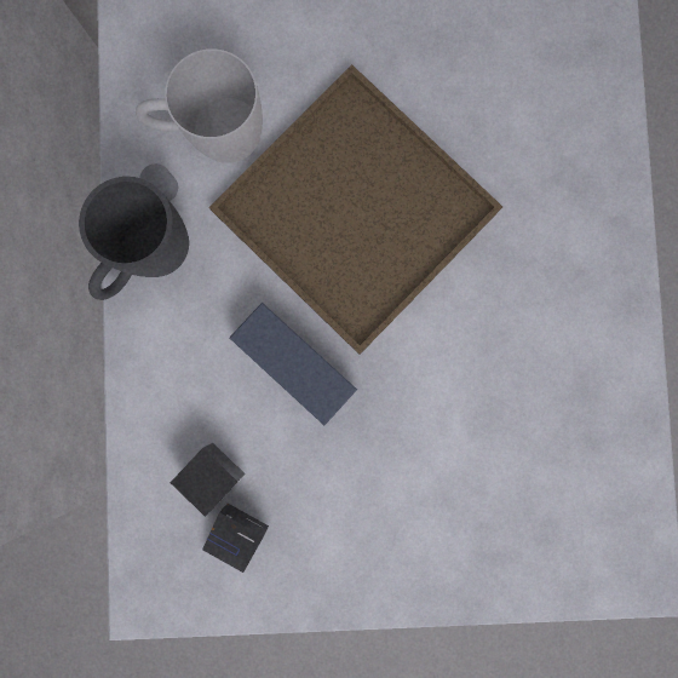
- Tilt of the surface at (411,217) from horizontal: 0 degrees
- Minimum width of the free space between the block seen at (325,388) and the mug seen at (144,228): 83 millimetres
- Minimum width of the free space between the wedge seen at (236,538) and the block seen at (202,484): 6 millimetres
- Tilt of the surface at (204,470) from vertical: 90 degrees
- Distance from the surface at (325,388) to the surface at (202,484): 135 millimetres
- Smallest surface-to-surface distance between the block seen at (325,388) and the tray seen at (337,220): 26 millimetres
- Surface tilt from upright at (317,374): 90 degrees
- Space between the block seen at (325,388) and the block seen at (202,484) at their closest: 85 millimetres
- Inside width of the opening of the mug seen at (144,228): 68 millimetres
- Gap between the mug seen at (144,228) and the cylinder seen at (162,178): 5 millimetres
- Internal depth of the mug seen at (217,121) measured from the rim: 74 millimetres
